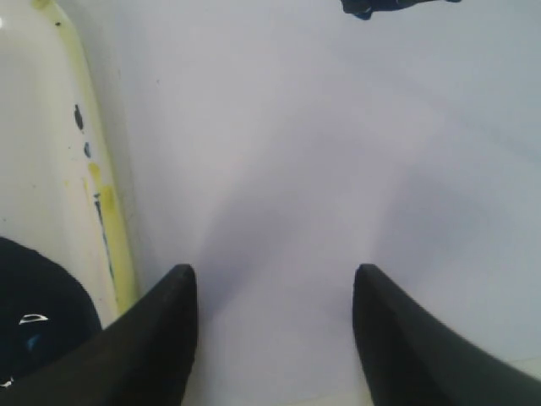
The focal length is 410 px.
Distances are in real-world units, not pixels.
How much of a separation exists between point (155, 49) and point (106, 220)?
0.063 meters

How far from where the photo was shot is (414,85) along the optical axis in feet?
0.469

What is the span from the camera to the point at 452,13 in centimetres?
14.8

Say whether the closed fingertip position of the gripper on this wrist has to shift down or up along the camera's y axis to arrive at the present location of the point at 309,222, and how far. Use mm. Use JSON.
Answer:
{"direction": "up", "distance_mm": 20}

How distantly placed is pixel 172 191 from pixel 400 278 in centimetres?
7.8

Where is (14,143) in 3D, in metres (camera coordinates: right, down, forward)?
(-0.083, -0.013, 0.137)

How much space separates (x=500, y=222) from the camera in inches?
5.30

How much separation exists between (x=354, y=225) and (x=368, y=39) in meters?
0.065

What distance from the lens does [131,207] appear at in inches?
5.32

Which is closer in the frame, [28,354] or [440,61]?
[28,354]

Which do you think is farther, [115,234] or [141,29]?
[141,29]

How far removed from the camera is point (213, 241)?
13.4 cm

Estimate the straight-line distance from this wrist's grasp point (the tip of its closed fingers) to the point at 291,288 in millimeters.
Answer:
13

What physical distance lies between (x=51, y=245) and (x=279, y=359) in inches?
3.11

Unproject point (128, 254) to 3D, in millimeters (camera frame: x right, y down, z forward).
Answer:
(-42, 21, 125)

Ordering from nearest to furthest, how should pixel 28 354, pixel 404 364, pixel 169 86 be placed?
pixel 404 364 < pixel 28 354 < pixel 169 86

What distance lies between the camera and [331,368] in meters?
0.128

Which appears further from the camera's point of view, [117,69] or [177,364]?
[117,69]

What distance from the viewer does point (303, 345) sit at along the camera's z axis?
0.129 m

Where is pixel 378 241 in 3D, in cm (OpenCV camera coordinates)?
(3.5, 1.8, 13.4)

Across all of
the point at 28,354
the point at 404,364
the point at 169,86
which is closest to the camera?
the point at 404,364

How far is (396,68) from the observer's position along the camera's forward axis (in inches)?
5.68

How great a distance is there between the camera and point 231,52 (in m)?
0.146

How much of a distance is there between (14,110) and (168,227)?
2.53 inches

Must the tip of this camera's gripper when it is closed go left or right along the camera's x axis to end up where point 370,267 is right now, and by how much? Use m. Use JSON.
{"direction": "right", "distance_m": 0.026}

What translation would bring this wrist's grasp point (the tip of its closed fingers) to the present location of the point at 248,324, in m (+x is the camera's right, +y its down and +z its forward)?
(-0.008, 0.012, 0.010)

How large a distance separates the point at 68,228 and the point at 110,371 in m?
0.075
